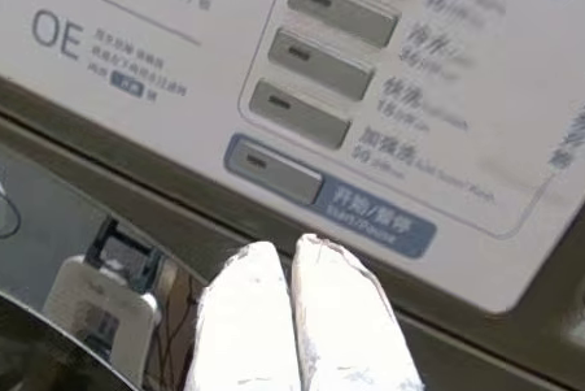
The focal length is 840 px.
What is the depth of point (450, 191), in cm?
23.1
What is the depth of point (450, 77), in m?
0.21
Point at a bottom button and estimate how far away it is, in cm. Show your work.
Location: (278, 172)
Opposite edges: (230, 150), (317, 192)
Apparent size = sqrt((317 - 230)**2 + (192 - 150)**2) = 97 px
Physical size ~ 2.8 cm
Distance from the camera = focal length * physical size / apparent size = 840 * 2.8 / 97 = 24.2 cm
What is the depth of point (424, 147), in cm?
22.7
